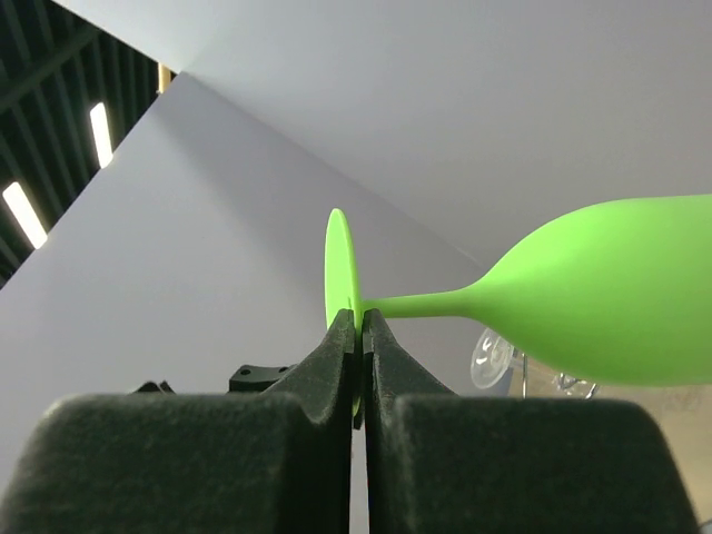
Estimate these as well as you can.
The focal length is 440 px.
Distance, the surface at [532, 165] to the surface at [30, 20] (inches)?
Somewhere around 99.7 in.

How far is the surface at [625, 129] from me, looking through this camera (inches)?
The depth is 25.2 in.

What is the direct line distance between the surface at [78, 502] and the surface at [625, 129] (inches)?
Just about 30.2 in.

